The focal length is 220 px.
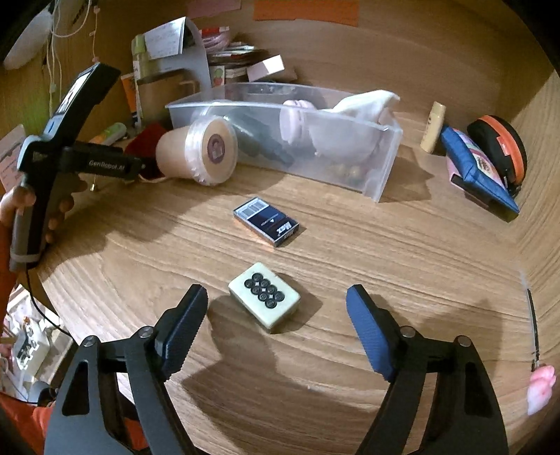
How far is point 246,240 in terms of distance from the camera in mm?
160

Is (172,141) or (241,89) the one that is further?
(241,89)

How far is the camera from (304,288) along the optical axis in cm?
13.4

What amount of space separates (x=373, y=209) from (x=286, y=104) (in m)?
0.155

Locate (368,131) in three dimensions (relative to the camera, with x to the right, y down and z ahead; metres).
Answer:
(0.076, -0.084, 0.156)

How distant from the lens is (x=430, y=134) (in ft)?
0.958

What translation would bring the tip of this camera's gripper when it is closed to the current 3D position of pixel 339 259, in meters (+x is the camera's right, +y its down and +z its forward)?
(0.043, -0.017, 0.021)

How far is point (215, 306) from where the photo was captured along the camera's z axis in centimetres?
12.2

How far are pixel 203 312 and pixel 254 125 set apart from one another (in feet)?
0.570

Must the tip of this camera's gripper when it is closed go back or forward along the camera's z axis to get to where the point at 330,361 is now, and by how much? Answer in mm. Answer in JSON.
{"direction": "back", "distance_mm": 29}

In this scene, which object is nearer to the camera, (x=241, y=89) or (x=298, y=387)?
(x=298, y=387)

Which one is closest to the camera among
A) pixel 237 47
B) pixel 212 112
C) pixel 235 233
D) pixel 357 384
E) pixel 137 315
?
pixel 357 384

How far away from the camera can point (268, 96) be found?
0.311m

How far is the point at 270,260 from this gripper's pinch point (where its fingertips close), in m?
0.026

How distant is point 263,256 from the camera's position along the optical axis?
0.494 feet

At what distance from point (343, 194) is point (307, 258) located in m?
0.090

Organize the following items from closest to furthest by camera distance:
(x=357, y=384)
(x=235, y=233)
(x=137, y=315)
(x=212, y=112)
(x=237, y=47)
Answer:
(x=357, y=384) → (x=137, y=315) → (x=235, y=233) → (x=212, y=112) → (x=237, y=47)

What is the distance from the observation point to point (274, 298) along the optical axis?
11.0 centimetres

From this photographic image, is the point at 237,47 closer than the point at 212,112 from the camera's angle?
No

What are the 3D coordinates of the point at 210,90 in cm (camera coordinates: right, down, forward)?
(-10.2, -21.5, 26.7)

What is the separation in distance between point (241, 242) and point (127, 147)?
205 mm

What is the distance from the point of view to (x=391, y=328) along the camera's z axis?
0.232ft

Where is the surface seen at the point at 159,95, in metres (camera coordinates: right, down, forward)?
(-0.198, -0.230, 0.271)

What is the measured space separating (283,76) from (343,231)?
1.084 feet

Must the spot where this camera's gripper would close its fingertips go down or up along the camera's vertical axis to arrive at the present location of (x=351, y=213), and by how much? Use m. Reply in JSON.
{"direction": "up", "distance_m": 0.053}

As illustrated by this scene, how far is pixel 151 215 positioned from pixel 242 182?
97 mm

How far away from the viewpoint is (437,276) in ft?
0.453
